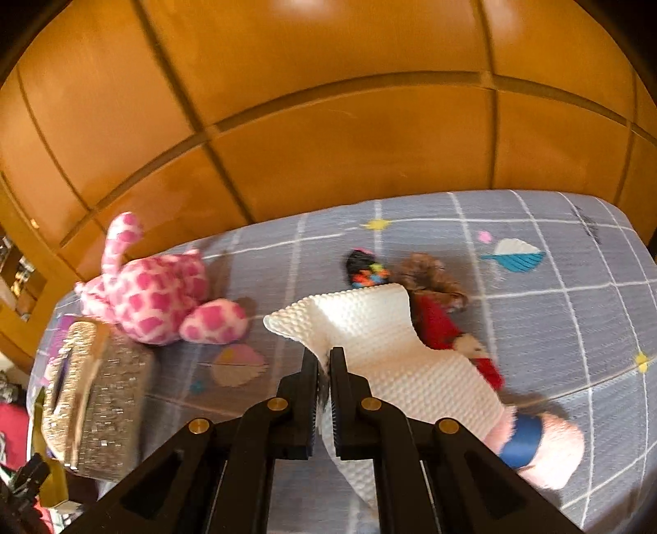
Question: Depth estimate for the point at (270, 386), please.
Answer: 8.1 in

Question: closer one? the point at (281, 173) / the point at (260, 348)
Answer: the point at (260, 348)

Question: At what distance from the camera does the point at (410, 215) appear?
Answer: 11.1 in

